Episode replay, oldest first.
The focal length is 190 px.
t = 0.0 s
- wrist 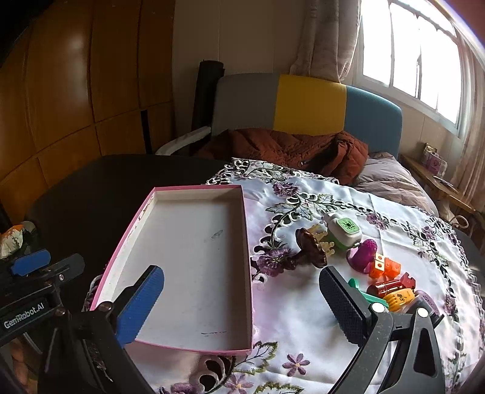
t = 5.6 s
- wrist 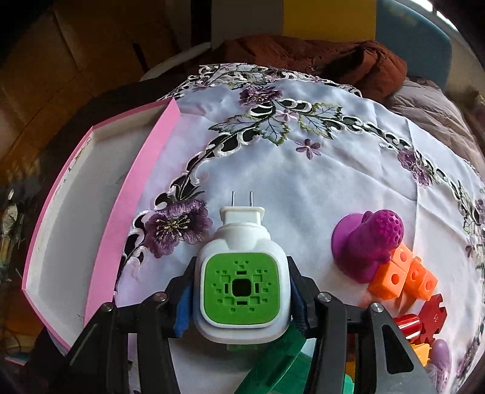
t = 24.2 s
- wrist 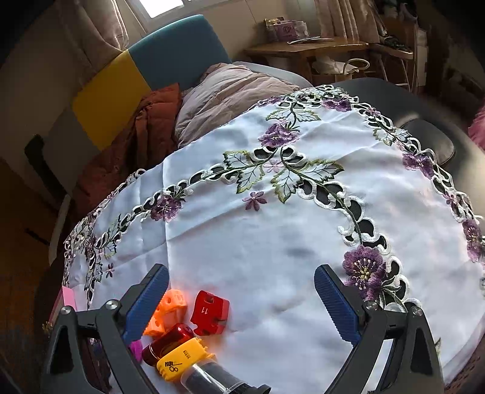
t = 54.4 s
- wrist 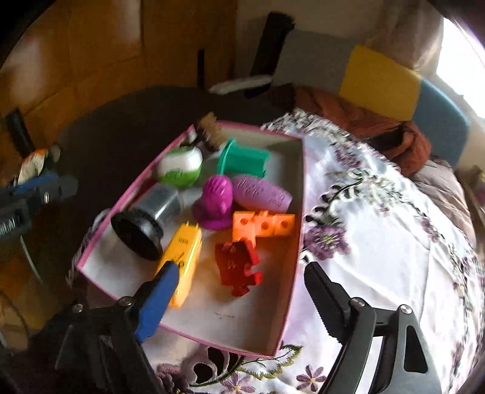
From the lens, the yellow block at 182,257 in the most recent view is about 0.127m away.
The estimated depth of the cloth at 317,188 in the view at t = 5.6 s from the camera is 0.144m.
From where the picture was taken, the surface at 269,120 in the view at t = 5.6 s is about 0.189m away.
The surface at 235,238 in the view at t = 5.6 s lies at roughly 0.093m from the camera.
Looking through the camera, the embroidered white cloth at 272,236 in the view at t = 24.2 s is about 0.190m away.
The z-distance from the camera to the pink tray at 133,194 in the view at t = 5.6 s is 0.144m.
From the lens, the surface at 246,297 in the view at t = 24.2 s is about 0.166m away.
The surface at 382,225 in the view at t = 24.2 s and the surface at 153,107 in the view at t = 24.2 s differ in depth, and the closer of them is the surface at 382,225 in the view at t = 24.2 s.
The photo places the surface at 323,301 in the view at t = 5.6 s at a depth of 0.070m.
